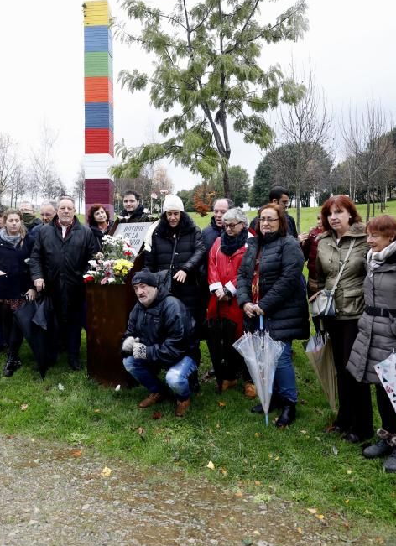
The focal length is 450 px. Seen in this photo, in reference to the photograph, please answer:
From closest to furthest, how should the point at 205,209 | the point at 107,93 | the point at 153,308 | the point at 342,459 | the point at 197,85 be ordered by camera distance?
the point at 342,459 → the point at 153,308 → the point at 197,85 → the point at 107,93 → the point at 205,209

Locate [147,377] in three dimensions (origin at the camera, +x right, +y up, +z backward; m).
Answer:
(-0.50, -1.02, -4.46)

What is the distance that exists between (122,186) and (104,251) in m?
27.9

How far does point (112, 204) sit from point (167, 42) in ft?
14.4

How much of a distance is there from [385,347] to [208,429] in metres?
1.74

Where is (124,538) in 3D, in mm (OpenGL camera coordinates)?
(-430, -1555, -2676)

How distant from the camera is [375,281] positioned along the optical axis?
334 cm

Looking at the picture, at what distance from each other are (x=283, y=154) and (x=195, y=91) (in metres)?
6.71

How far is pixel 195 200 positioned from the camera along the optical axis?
110ft

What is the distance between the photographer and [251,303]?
4.13 m

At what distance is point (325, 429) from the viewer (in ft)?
13.4

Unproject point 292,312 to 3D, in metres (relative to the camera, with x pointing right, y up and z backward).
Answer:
(0.84, -0.35, -4.05)

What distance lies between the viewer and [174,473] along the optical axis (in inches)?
135

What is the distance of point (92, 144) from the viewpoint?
11.6 meters

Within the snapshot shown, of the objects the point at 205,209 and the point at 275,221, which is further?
the point at 205,209

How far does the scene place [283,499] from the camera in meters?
3.10

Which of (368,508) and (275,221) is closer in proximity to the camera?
(368,508)

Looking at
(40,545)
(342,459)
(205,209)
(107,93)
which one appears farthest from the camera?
(205,209)

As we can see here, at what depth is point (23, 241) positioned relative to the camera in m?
5.65

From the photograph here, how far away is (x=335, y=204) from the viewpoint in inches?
146

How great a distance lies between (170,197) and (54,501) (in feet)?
9.81

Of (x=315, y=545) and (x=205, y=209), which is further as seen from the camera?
(x=205, y=209)

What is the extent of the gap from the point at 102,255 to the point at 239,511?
10.2ft
